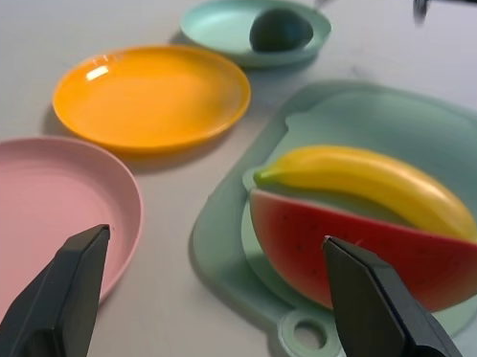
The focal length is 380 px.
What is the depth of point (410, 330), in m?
0.079
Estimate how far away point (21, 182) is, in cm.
32.2
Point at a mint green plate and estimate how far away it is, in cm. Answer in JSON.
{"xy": [217, 24], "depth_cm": 53.9}
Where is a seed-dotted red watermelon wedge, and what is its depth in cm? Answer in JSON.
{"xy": [443, 271], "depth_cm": 18.3}
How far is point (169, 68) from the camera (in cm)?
44.8
